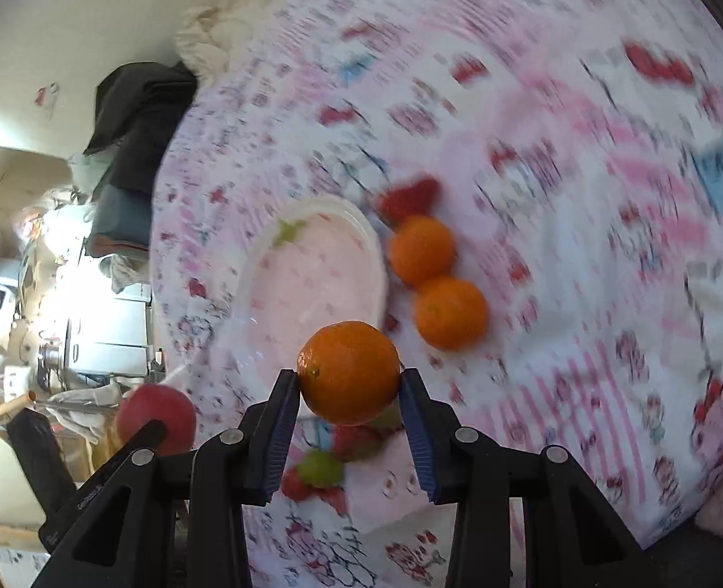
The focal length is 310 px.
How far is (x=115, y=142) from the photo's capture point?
0.848m

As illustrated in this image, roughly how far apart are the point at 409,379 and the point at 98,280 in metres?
3.059

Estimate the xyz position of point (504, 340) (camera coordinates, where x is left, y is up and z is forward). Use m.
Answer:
(-0.081, -0.026, 0.162)

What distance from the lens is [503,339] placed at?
6.39 inches

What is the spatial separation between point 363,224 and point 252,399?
22.3cm

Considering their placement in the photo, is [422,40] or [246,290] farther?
[246,290]

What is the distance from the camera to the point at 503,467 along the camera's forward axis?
0.208ft

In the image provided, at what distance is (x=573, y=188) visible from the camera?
0.461 ft

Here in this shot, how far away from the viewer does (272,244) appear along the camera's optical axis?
32.0 centimetres

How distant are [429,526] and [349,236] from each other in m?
0.230

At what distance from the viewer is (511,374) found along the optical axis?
15.3cm

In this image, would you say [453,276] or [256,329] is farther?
[256,329]

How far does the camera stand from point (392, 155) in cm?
23.2

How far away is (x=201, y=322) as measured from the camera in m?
0.406

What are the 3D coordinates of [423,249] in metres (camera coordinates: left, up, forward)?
(-0.037, 0.026, 0.180)

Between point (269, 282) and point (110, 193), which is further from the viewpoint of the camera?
point (110, 193)

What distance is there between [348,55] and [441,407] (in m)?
0.375
